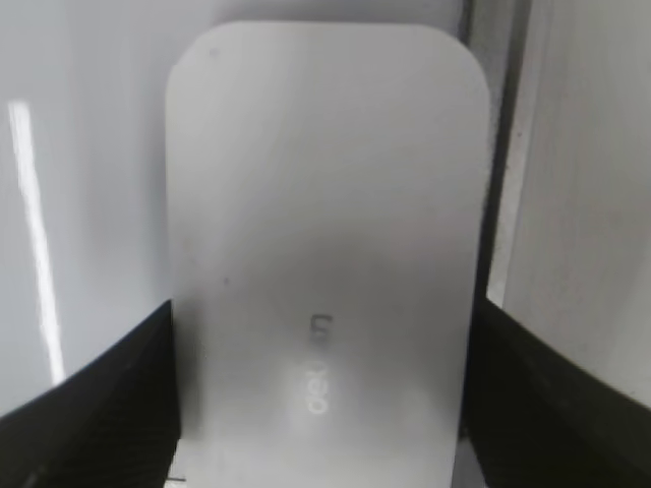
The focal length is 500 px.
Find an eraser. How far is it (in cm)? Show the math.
Location: (326, 234)
Endpoints: (169, 244), (477, 244)
Apparent size = 477 − 169 = 308 px
Real size ≈ 5.9 cm
Distance from the camera = focal length × real size ÷ apparent size = 500 × 5.9 ÷ 308 = 9.6 cm
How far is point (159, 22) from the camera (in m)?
0.126
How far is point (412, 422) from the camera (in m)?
0.103
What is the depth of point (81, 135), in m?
0.135
